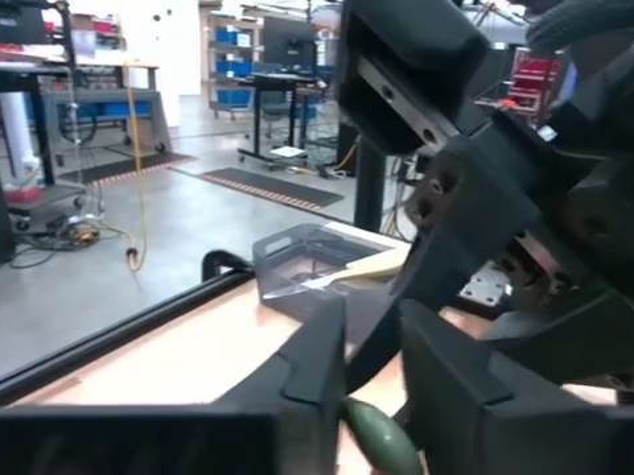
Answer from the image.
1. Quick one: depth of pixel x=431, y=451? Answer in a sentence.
The camera sees pixel x=431, y=451 at a depth of 3.1 inches.
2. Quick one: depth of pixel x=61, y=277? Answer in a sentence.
The camera sees pixel x=61, y=277 at a depth of 93.7 inches.
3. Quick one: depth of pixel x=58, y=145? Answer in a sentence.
The camera sees pixel x=58, y=145 at a depth of 141.5 inches.
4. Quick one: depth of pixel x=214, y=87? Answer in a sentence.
The camera sees pixel x=214, y=87 at a depth of 247.0 inches.
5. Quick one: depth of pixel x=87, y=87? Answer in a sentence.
The camera sees pixel x=87, y=87 at a depth of 157.4 inches.
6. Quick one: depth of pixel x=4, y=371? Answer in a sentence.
The camera sees pixel x=4, y=371 at a depth of 65.8 inches.
